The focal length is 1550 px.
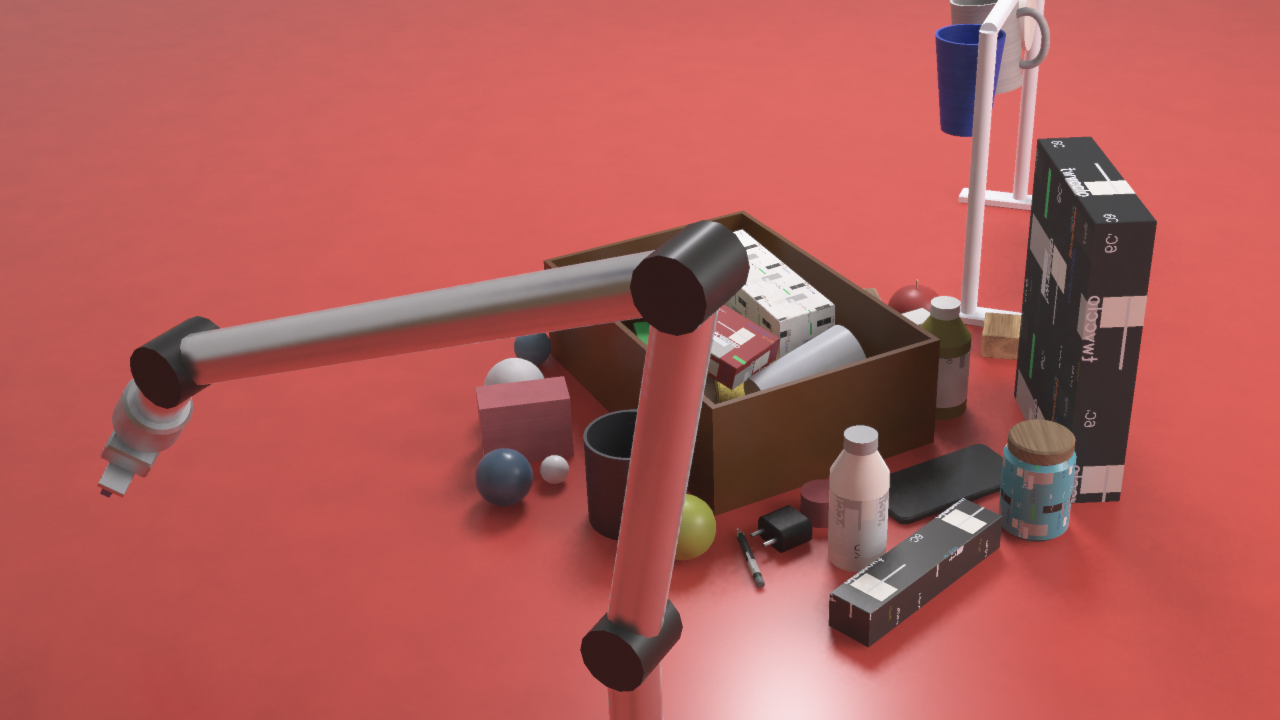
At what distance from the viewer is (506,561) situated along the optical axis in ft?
4.719

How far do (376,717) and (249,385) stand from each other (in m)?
0.602

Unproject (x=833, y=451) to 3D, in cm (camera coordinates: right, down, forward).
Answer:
(19.1, 9.0, 152.8)

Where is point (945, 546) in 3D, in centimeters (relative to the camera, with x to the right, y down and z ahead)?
(27.1, 16.5, 137.1)

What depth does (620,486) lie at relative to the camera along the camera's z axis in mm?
1429

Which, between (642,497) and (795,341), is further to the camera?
(795,341)

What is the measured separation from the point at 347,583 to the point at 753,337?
1.547ft

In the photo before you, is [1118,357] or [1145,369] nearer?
[1118,357]

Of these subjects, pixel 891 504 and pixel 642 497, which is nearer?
pixel 642 497

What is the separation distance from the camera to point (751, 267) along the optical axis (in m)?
1.692

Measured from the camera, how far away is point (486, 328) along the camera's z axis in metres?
1.018

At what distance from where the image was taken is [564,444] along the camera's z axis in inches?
62.39

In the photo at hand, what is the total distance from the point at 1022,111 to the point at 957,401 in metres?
0.583

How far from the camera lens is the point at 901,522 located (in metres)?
1.463

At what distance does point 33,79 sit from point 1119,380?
82.44 inches

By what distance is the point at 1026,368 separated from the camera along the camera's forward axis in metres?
1.606

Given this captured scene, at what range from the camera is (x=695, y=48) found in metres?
2.771
